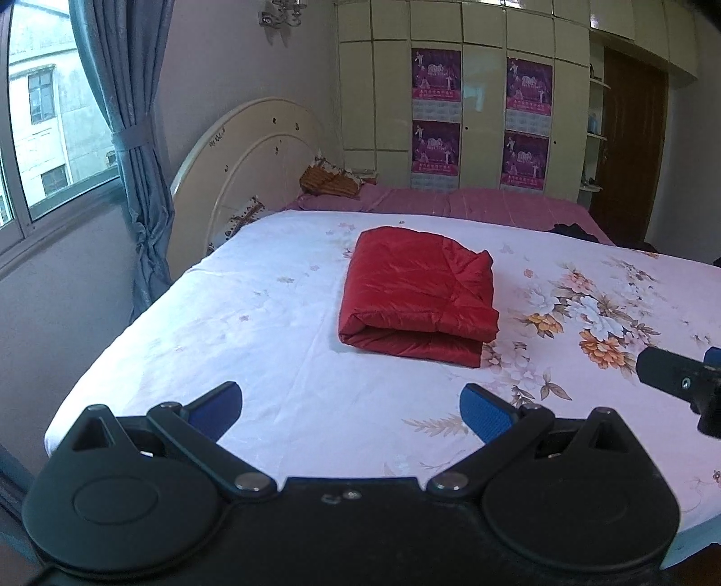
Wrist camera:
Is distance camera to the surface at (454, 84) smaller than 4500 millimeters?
yep
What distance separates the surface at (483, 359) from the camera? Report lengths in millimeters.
Its depth is about 446 millimeters.
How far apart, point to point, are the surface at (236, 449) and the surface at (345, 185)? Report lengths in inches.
Around 74.1 inches, point to point.
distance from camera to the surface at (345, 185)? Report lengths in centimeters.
About 198.0 centimeters from the camera.
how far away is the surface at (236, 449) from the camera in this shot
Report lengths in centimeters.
Around 32.9 centimeters.
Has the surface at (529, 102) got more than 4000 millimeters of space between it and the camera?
nope
